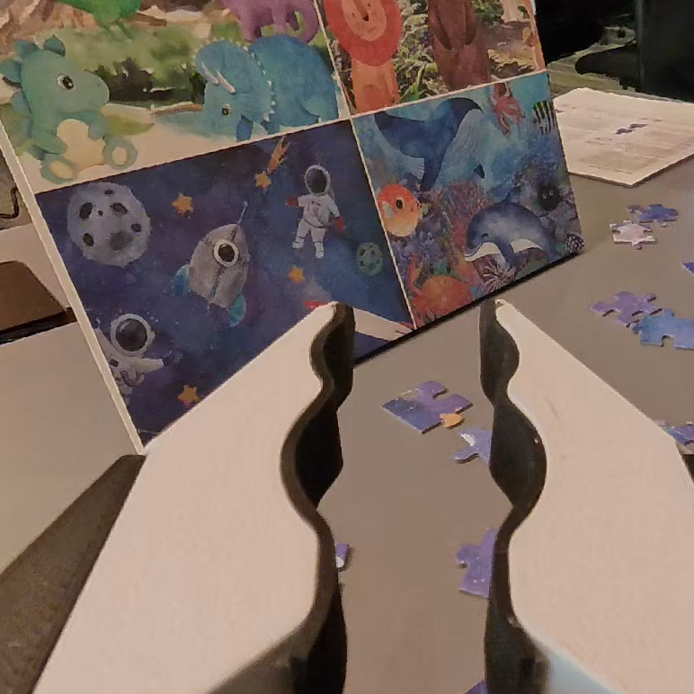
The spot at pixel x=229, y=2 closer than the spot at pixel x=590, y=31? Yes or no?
yes

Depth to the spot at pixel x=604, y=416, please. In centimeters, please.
about 9.8 cm

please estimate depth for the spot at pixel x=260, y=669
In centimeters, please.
about 6.8 cm

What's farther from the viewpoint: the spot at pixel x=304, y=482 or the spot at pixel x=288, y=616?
the spot at pixel x=304, y=482

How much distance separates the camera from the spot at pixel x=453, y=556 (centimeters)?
about 24.6 cm

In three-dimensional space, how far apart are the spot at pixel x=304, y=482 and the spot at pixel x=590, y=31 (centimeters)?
about 293.3 cm

